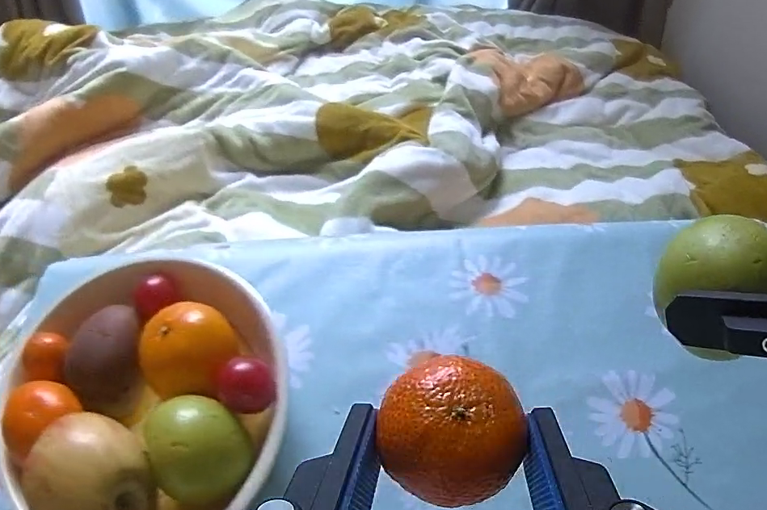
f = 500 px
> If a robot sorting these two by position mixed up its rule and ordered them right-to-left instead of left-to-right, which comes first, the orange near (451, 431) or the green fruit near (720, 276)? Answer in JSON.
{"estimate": "the green fruit"}
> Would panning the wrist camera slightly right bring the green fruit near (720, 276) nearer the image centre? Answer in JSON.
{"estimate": "yes"}
